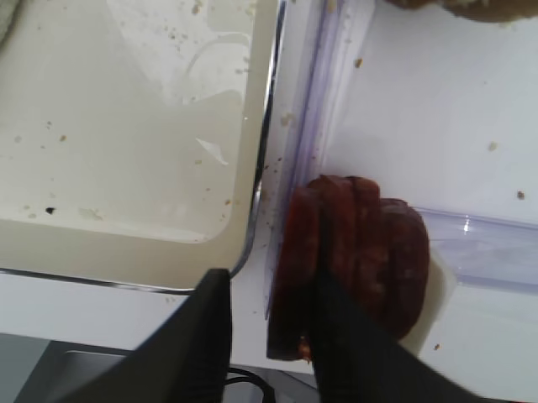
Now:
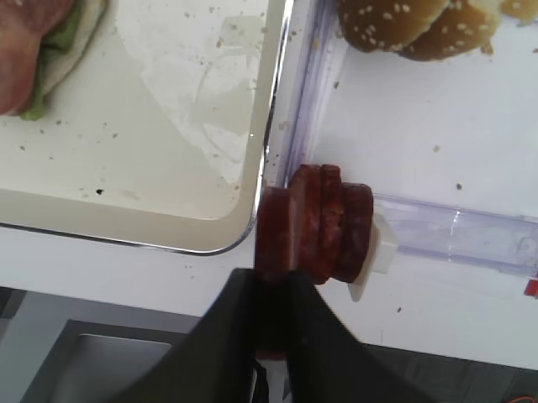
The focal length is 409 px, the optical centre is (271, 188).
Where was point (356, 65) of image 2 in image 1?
[386, 35]
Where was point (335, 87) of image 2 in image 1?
[357, 66]
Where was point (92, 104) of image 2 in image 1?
[31, 97]
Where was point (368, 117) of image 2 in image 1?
[401, 107]
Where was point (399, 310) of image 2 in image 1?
[437, 347]
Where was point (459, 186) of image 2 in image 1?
[520, 195]
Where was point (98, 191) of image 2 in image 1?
[49, 210]
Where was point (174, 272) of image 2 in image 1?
[153, 307]
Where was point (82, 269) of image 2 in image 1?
[38, 305]
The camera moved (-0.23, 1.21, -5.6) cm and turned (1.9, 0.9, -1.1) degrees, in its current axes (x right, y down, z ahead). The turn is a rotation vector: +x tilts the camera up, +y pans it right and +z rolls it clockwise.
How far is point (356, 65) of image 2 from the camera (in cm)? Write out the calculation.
Match in image 1: (386, 35)
Lens distortion: small
Corrected for the turn = (386, 35) rotated by (-1.9, -0.9, 1.1) degrees = (381, 53)
Shift in x = 381 - 356 = 25 px
Pixels from centre = 381 - 271 = 110 px
Depth = (focal length · move right - pixels from centre · move ahead) / shift = (409 · (-0.23) - 110 · (-5.6)) / 25 = (-94.07 - (-616)) / 25 = 521.93 / 25 = 20.9 cm
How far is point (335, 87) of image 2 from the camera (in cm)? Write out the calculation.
Match in image 1: (357, 66)
Lens distortion: small
Corrected for the turn = (357, 66) rotated by (-1.9, -0.9, 1.1) degrees = (352, 83)
Shift in x = 352 - 335 = 17 px
Pixels from centre = 352 - 271 = 81 px
Depth = (focal length · move right - pixels from centre · move ahead) / shift = (409 · (-0.23) - 81 · (-5.6)) / 17 = (-94.07 - (-453.6)) / 17 = 359.53 / 17 = 21.1 cm
